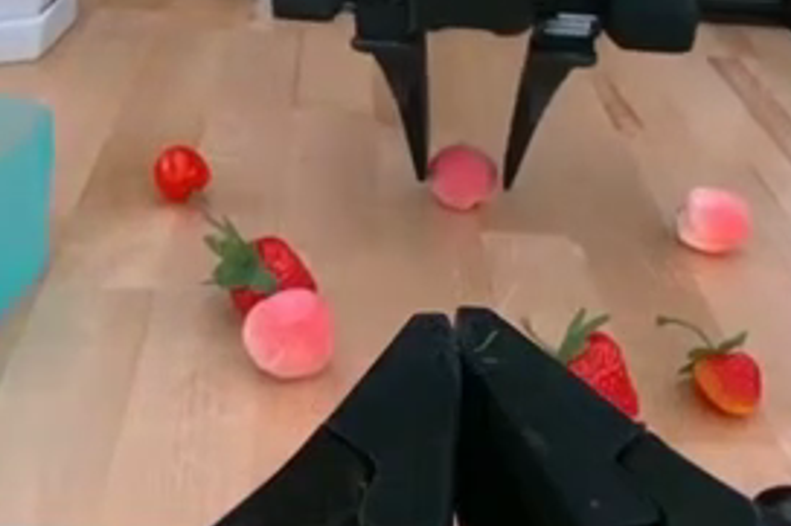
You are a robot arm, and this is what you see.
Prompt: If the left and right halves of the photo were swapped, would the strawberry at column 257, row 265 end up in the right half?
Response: Yes.

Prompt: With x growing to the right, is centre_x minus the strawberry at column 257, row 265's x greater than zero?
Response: Yes.

